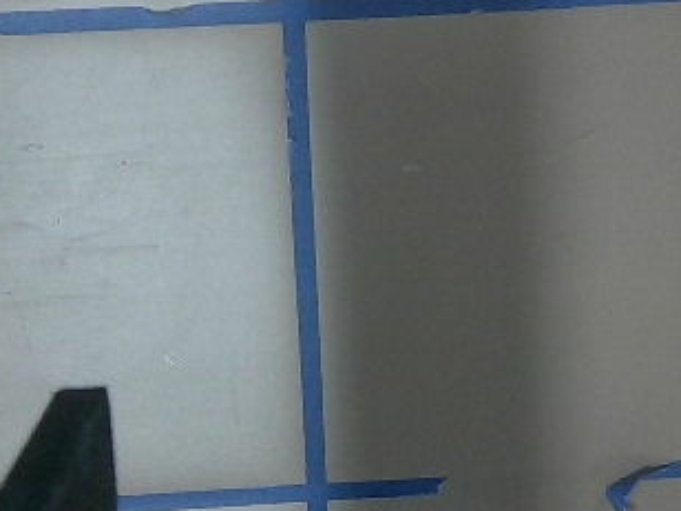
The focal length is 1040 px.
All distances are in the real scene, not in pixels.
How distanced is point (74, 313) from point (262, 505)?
0.441 ft

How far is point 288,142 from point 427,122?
6.2 cm

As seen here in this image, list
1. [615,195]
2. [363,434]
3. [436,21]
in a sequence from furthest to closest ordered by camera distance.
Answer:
[363,434] > [615,195] > [436,21]

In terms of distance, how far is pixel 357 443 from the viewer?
1.685 feet

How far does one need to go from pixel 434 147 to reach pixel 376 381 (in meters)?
0.12

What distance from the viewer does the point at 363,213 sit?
18.53 inches

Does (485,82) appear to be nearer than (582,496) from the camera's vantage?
Yes

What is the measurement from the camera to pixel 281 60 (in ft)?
1.45

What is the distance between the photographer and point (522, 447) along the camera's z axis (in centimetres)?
51.8

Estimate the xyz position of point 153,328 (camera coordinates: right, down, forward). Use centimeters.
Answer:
(-8.7, 3.4, 48.8)

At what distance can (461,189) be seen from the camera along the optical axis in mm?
468

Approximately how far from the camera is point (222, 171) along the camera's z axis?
1.512ft

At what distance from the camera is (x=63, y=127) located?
45.1 centimetres

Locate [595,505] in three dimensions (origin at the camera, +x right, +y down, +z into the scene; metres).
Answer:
(0.128, 0.124, 0.532)

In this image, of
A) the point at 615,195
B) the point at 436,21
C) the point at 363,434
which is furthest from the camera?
the point at 363,434

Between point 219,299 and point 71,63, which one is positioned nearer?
point 71,63

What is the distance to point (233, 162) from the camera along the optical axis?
18.08 inches

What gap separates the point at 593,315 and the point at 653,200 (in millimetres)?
62

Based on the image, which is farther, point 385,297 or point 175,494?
point 175,494

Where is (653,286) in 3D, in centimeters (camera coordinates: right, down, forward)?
(14.7, 1.4, 48.9)

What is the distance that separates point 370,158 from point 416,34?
0.194 feet

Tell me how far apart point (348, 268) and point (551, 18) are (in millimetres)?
145

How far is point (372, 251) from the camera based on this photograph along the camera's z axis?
0.48 m
